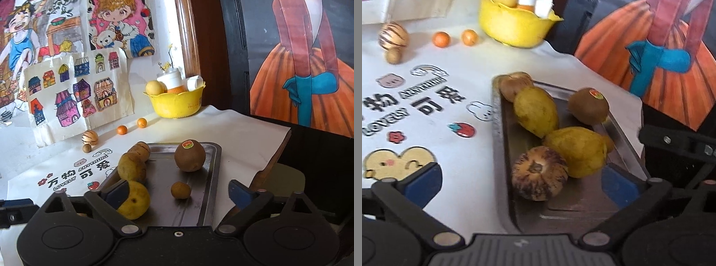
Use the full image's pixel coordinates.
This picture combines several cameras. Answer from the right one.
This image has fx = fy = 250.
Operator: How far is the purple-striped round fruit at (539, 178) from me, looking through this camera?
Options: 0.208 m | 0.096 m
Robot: 0.208 m
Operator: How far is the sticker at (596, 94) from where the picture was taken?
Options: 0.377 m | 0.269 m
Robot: 0.377 m
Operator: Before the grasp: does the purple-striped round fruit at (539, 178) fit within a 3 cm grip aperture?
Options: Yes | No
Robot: No
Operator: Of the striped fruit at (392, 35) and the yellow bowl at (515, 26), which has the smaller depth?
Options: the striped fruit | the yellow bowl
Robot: the striped fruit
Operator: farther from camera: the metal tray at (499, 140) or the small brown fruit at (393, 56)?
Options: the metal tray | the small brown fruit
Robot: the small brown fruit
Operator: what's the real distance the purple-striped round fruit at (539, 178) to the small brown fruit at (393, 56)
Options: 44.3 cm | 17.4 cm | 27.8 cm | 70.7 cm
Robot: 27.8 cm
